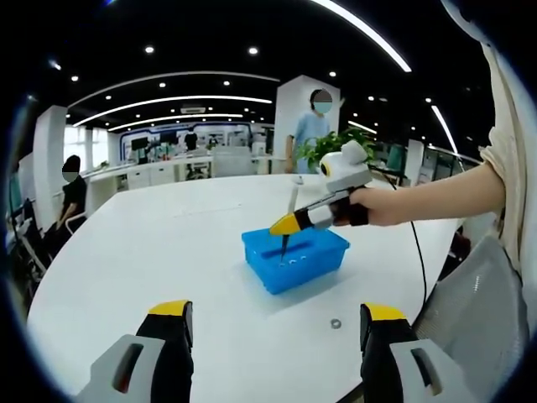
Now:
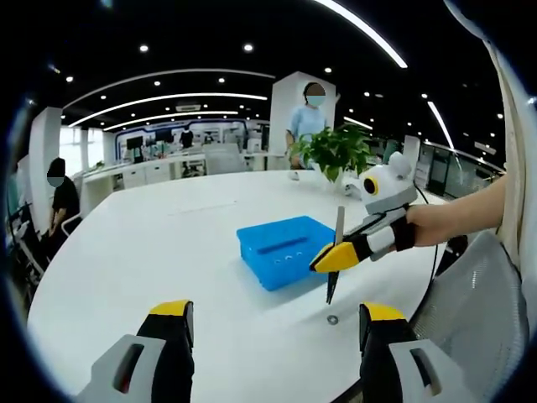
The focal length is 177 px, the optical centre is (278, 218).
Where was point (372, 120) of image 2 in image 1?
[376, 124]
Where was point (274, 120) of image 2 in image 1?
[279, 124]
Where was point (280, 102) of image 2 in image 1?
[285, 106]
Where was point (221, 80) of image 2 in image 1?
[226, 83]
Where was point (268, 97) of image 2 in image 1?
[273, 101]
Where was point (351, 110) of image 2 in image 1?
[355, 114]
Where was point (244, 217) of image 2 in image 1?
[248, 221]
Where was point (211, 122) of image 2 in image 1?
[215, 124]
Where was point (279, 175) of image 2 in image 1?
[283, 178]
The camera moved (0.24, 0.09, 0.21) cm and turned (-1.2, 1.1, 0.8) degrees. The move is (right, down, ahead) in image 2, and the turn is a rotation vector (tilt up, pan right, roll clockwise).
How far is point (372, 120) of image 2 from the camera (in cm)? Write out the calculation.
In image 1: (376, 124)
Lens distortion: too large to triangulate
Depth by eye ≈ 403.3 cm
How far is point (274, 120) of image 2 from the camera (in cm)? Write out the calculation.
In image 1: (279, 124)
Lens distortion: too large to triangulate
Depth by eye ≈ 329.0 cm
